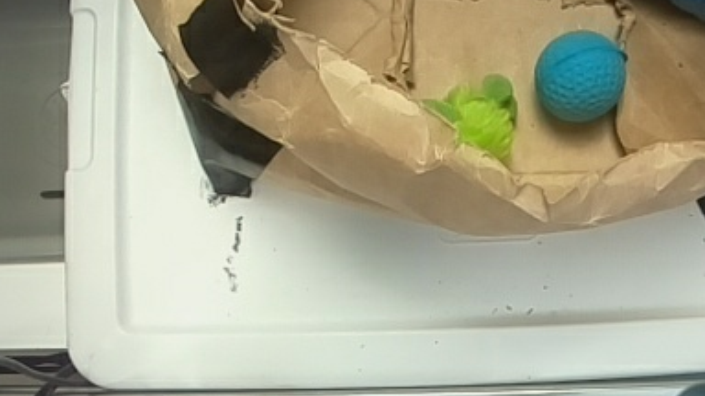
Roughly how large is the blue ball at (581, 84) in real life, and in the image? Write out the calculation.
Real size ≈ 3.9 cm
Endpoints: (581, 32), (581, 121)
Apparent size = 121 − 32 = 89 px
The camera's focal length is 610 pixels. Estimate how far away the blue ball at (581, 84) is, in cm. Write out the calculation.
Distance = focal length × real size ÷ apparent size = 610 × 3.9 ÷ 89 = 26.7 cm
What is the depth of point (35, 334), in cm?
29.8
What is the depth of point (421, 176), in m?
0.174
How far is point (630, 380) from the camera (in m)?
0.283
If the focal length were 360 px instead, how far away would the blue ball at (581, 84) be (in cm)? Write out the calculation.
Distance = focal length × real size ÷ apparent size = 360 × 3.9 ÷ 89 = 15.8 cm
